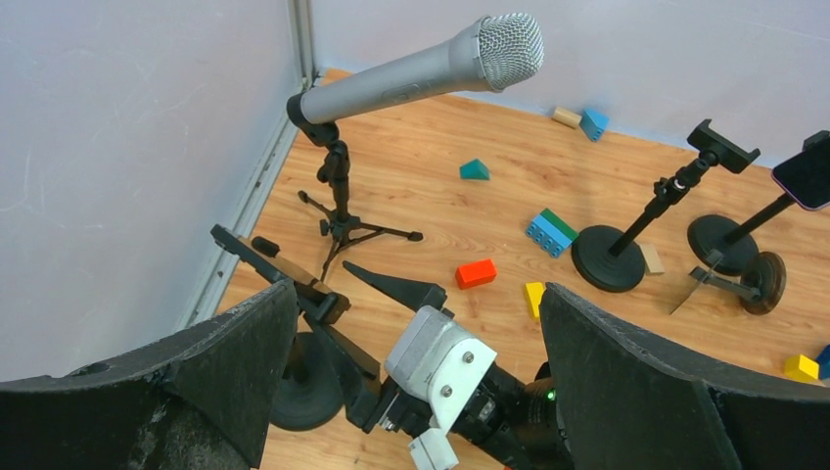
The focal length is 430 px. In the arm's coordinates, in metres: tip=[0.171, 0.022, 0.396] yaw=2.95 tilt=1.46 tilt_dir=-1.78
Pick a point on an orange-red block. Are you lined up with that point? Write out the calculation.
Orange-red block: pixel (477, 273)
Going straight down, the gripper lands at: (400, 356)
Error right in the image ≈ 0.120 m
Error up in the image ≈ 0.207 m
Image right, in the arm's axes = (cos(yaw), sin(yaw)) = (cos(2.95), sin(2.95)) = (-0.982, 0.190)
Image up, in the arm's axes = (-sin(yaw), cos(yaw)) = (-0.190, -0.982)
Move = error right * image right + error up * image up = 0.120 * (-0.982, 0.190) + 0.207 * (-0.190, -0.982) = (-0.157, -0.180) m
Target = tip + move = (0.171, 0.022) + (-0.157, -0.180) = (0.014, -0.158) m
Distance to move = sqrt((-0.157)^2 + (-0.180)^2) = 0.239 m
Lined up (within 0.02 m)? 0.239 >= 0.02, so no
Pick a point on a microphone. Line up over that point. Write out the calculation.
Microphone: pixel (488, 59)
Going straight down, the gripper lands at: (400, 356)
Error right in the image ≈ 0.046 m
Error up in the image ≈ 0.176 m
Image right, in the arm's axes = (cos(yaw), sin(yaw)) = (cos(2.95), sin(2.95)) = (-0.982, 0.190)
Image up, in the arm's axes = (-sin(yaw), cos(yaw)) = (-0.190, -0.982)
Move = error right * image right + error up * image up = 0.046 * (-0.982, 0.190) + 0.176 * (-0.190, -0.982) = (-0.079, -0.164) m
Target = tip + move = (0.171, 0.022) + (-0.079, -0.164) = (0.092, -0.142) m
Distance to move = sqrt((-0.079)^2 + (-0.164)^2) = 0.182 m
Lined up before the move (within 0.02 m)? 0.182 >= 0.02, so no
